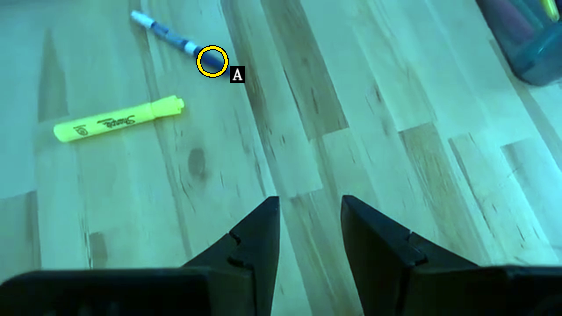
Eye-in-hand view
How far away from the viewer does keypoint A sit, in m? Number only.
0.295
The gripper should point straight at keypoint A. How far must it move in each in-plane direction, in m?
left: 0.088, up: 0.048
